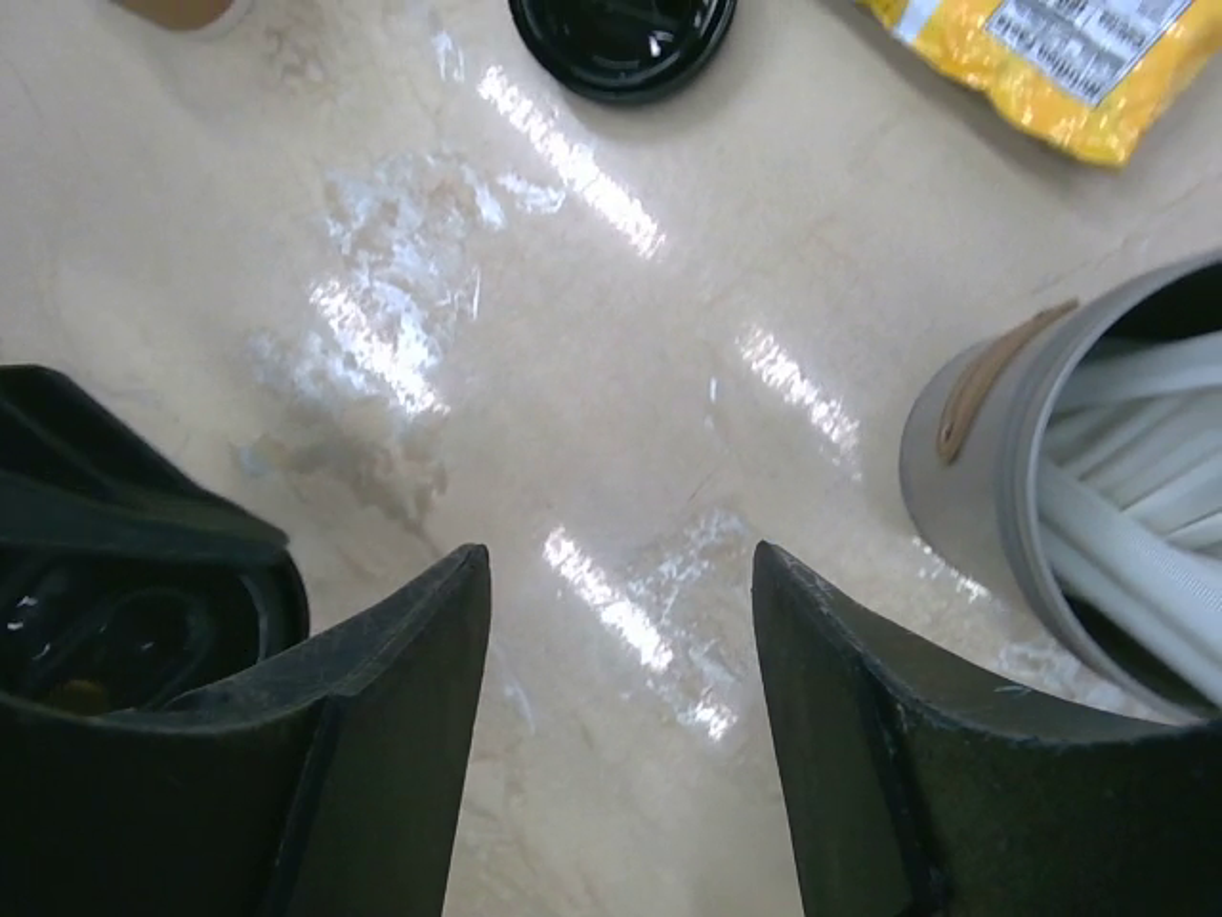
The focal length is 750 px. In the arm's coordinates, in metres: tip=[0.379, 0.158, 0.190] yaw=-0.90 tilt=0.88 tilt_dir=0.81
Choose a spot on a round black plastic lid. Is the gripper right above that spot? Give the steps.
Round black plastic lid: at (625, 52)
Going straight down, the gripper lands at: (694, 506)
Offset right in the picture ≈ -0.026 m
Offset up in the picture ≈ 0.186 m
Picture right, in the arm's axes = (cos(yaw), sin(yaw)) = (cos(-0.90), sin(-0.90)) = (0.622, -0.783)
Picture up, in the arm's axes = (-sin(yaw), cos(yaw)) = (0.783, 0.622)
Move = offset right × picture right + offset up × picture up = -0.026 × (0.622, -0.783) + 0.186 × (0.783, 0.622) = (0.129, 0.136) m
New position = tip + move = (0.379, 0.158) + (0.129, 0.136) = (0.508, 0.294) m
Distance to move = √(0.129² + 0.136²) = 0.187 m
Lined up (within 0.02 m)? 0.187 ≥ 0.02, so no
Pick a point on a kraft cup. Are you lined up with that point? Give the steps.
Kraft cup: at (974, 430)
Going straight down, the gripper lands at: (694, 506)
Offset right in the picture ≈ 0.084 m
Offset up in the picture ≈ 0.028 m
Picture right, in the arm's axes = (cos(yaw), sin(yaw)) = (cos(-0.90), sin(-0.90)) = (0.622, -0.783)
Picture up, in the arm's axes = (-sin(yaw), cos(yaw)) = (0.783, 0.622)
Move = offset right × picture right + offset up × picture up = 0.084 × (0.622, -0.783) + 0.028 × (0.783, 0.622) = (0.074, -0.048) m
New position = tip + move = (0.379, 0.158) + (0.074, -0.048) = (0.453, 0.110) m
Distance to move = √(0.074² + (-0.048)²) = 0.088 m
Lined up (within 0.02 m)? 0.088 ≥ 0.02, so no
